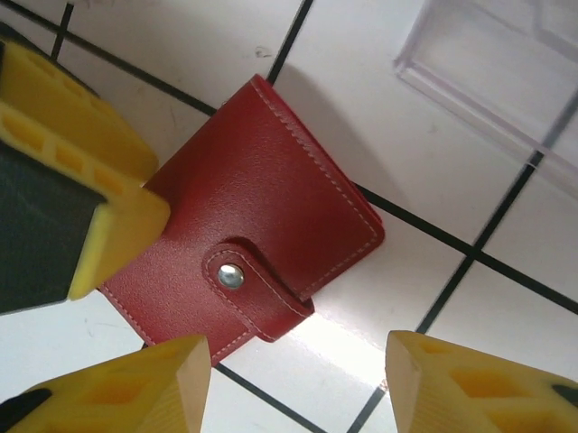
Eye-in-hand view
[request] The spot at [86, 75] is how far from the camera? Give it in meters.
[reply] 0.160 metres
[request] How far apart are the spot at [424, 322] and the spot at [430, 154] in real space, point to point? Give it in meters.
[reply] 0.065 metres
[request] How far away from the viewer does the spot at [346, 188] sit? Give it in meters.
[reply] 0.122 metres
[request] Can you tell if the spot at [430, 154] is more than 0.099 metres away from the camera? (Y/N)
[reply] Y
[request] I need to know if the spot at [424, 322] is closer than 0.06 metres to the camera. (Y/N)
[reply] N
